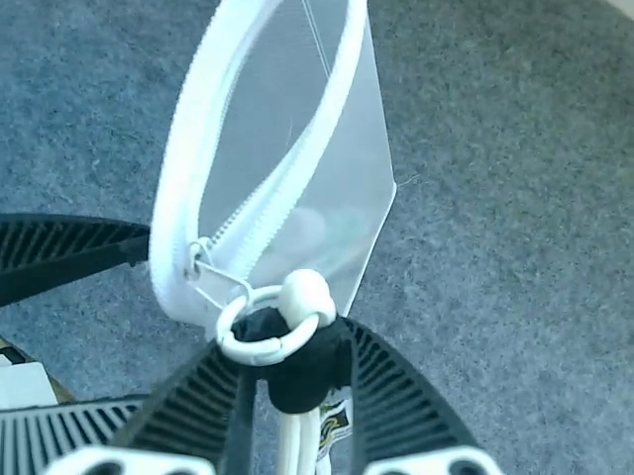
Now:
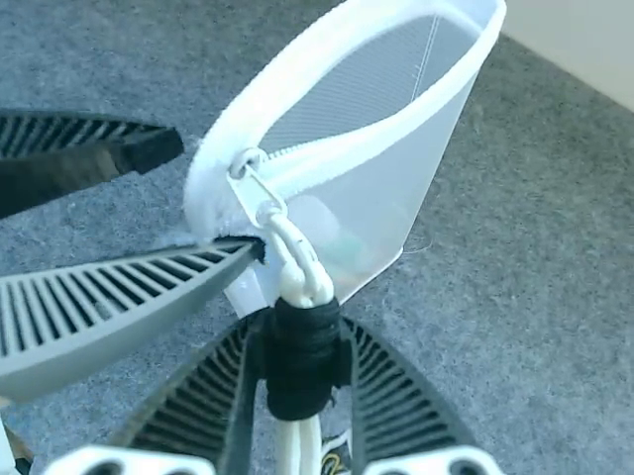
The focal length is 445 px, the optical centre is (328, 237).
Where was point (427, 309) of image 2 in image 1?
[448, 282]
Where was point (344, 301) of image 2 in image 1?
[362, 273]
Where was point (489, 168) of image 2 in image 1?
[530, 132]
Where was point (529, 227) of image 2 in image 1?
[564, 199]
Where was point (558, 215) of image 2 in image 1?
[596, 187]
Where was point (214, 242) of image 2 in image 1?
moved
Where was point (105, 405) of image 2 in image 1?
[141, 360]
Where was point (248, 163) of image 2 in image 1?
moved
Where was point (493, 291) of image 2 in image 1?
[518, 266]
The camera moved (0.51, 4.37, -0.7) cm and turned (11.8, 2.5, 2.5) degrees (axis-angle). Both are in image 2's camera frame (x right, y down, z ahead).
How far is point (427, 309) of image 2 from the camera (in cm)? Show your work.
In image 1: (448, 282)
Lens distortion: small
Corrected for the turn = (448, 282) rotated by (-11.8, -2.5, -2.5) degrees = (436, 372)
Shift in y = 372 - 309 = 63 px
Pixels from centre = 372 - 237 = 135 px
Depth = (focal length * move down - pixels from centre * move ahead) / shift = (445 * 4.37 - 135 * (-0.7)) / 63 = (1944.65 - (-94.5)) / 63 = 2039.15 / 63 = 32.4 cm
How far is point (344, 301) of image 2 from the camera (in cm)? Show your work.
In image 1: (362, 273)
Lens distortion: small
Corrected for the turn = (362, 273) rotated by (-11.8, -2.5, -2.5) degrees = (347, 367)
Shift in y = 367 - 301 = 66 px
Pixels from centre = 367 - 237 = 130 px
Depth = (focal length * move down - pixels from centre * move ahead) / shift = (445 * 4.37 - 130 * (-0.7)) / 66 = (1944.65 - (-91)) / 66 = 2035.65 / 66 = 30.8 cm
